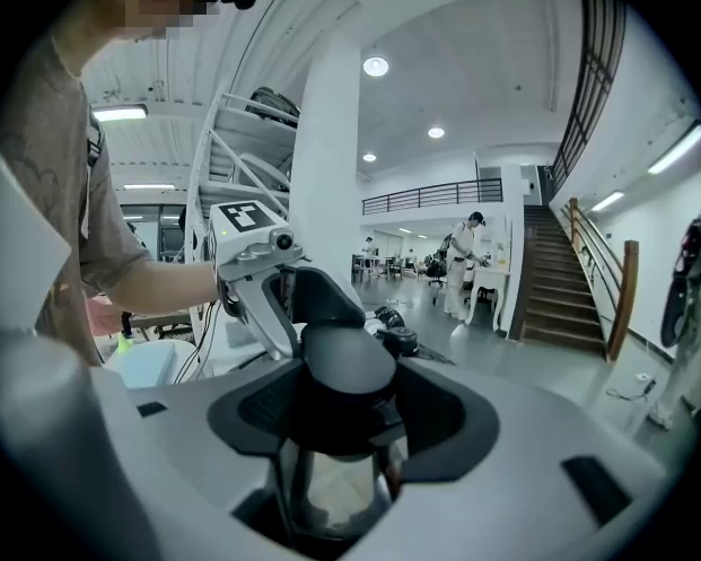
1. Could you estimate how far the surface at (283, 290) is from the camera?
18.2 cm
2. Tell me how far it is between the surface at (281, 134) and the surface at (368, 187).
724.9 cm
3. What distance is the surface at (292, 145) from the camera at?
91.2 cm
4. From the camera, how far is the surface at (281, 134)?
78.6 cm
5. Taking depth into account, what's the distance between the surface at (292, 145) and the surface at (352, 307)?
125.5 cm
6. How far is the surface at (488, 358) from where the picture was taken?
126.7 cm
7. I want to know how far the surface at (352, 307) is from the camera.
15.6 cm
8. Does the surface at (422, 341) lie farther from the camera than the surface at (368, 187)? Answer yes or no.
No
